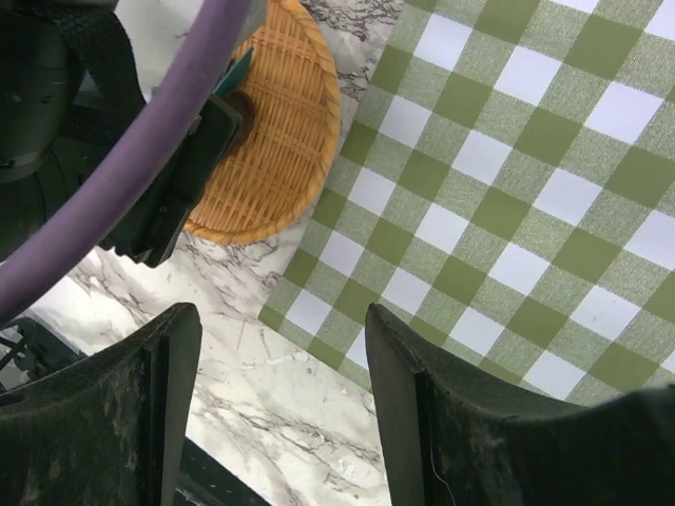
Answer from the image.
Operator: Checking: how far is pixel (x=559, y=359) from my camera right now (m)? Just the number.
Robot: 0.282
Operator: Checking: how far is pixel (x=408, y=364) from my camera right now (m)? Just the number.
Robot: 0.093
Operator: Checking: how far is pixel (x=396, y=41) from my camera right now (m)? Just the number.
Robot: 0.275
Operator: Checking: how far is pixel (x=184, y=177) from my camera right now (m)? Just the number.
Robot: 0.226
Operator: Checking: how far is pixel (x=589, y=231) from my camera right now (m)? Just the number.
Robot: 0.261
